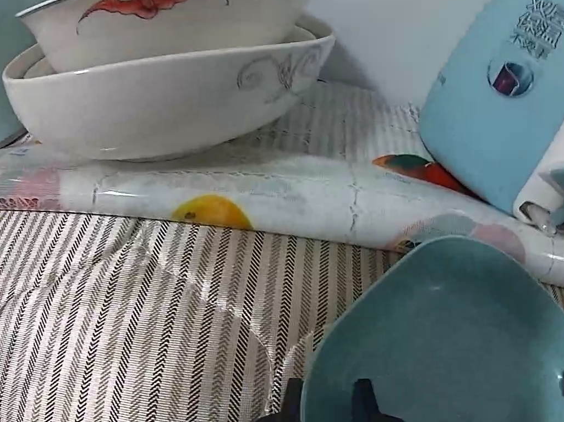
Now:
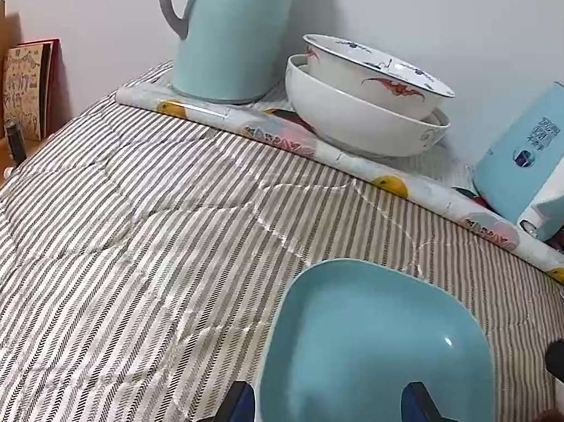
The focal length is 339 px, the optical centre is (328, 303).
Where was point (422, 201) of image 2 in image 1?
[290, 227]
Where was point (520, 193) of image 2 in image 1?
[515, 151]
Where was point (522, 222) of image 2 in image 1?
[524, 207]
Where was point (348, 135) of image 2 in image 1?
[94, 146]
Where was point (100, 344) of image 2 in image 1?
out of view
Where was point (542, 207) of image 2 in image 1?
out of view
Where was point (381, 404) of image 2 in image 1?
out of view
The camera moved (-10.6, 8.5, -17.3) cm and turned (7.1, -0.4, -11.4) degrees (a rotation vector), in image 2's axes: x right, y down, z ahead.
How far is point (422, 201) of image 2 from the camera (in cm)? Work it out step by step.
Same point in image 1: (290, 227)
Lens distortion: too large to triangulate
Estimated depth ≈ 32.3 cm
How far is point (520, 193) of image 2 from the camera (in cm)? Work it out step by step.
Same point in image 1: (515, 151)
Lens distortion: too large to triangulate
Estimated depth ≈ 34.0 cm
